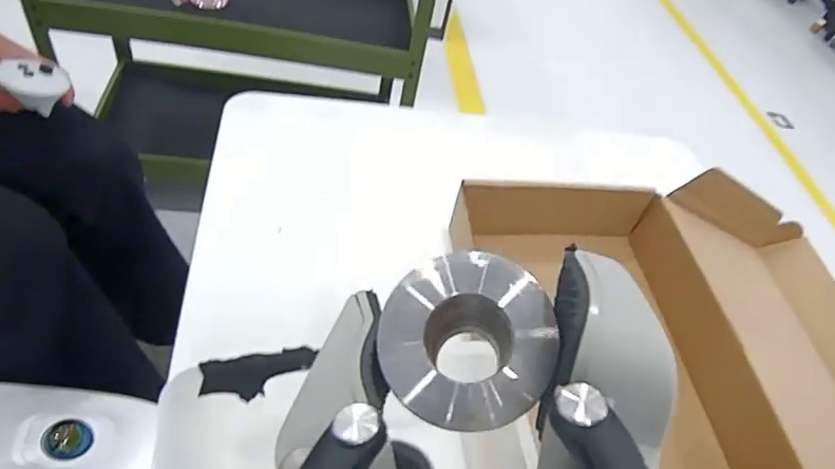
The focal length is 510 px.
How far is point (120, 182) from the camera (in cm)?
63.4
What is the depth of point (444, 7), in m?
1.888
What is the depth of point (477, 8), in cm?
213.4
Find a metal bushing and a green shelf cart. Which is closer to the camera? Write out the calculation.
Metal bushing: at (487, 297), depth ≈ 11.4 cm
Green shelf cart: at (295, 6), depth ≈ 101.8 cm
Compare the depths: 11.4 < 101.8
Closer to the camera: metal bushing
